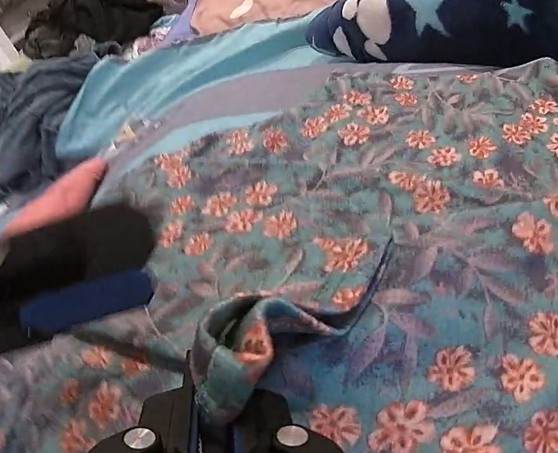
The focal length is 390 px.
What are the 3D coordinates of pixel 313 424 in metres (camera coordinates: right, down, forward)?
(0.014, 0.069, 0.124)

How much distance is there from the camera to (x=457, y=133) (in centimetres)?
21.3

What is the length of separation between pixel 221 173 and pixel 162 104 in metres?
0.403

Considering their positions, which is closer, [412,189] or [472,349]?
[472,349]

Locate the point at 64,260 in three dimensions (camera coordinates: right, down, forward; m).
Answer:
(-0.046, 0.007, 0.076)

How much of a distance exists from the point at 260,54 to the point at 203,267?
0.457 metres

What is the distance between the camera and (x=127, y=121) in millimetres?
677

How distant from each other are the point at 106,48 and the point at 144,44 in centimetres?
10.1

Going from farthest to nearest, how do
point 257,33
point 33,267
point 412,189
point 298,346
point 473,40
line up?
point 257,33 → point 473,40 → point 412,189 → point 298,346 → point 33,267

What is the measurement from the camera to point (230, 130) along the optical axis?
29.3 centimetres

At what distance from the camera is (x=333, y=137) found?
0.799 ft

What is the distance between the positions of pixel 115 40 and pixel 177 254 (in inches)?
38.26

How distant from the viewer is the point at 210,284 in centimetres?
18.8

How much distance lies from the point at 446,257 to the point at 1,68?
3085 mm

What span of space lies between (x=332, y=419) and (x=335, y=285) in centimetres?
6.0

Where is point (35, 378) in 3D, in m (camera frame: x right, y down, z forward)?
(-0.134, 0.084, 0.175)

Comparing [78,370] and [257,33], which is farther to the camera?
[257,33]

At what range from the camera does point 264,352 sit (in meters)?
0.101

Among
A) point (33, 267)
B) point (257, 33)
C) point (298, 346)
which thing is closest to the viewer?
point (33, 267)

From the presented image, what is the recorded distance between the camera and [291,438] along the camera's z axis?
0.073 metres

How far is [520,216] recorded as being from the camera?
0.159 m

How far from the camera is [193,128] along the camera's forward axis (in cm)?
34.2

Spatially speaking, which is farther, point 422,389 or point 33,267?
point 422,389
